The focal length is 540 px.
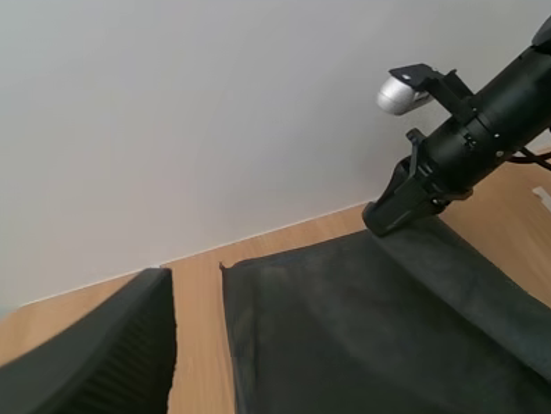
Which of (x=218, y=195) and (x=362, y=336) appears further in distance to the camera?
(x=218, y=195)

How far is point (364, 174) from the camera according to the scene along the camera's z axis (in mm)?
625

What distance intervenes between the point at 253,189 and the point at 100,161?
169 mm

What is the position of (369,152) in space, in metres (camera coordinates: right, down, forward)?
(0.106, -0.063, 0.606)

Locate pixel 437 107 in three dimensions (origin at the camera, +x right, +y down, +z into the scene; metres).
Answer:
(0.176, -0.108, 0.580)

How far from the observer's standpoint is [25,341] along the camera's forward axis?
2.068 ft

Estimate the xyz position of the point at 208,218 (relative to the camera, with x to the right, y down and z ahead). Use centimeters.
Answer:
(-7.8, 1.3, 63.2)

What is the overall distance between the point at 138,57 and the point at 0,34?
118mm

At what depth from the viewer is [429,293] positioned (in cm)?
53.0

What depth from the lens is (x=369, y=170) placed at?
2.045 ft

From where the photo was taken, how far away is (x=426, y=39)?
524 mm

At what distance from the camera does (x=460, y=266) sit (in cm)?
49.3

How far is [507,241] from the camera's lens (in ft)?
1.833

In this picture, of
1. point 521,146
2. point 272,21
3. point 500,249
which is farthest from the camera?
point 500,249

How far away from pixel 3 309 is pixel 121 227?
198 mm

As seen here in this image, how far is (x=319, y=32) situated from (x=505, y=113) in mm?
188

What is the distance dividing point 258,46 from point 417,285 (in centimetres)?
27.9

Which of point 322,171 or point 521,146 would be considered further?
point 322,171

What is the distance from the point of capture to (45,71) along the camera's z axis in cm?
48.1

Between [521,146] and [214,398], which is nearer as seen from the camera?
[521,146]

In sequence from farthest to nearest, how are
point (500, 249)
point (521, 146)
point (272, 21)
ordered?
point (500, 249) > point (272, 21) > point (521, 146)

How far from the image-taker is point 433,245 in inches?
20.13

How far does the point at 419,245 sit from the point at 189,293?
0.861ft
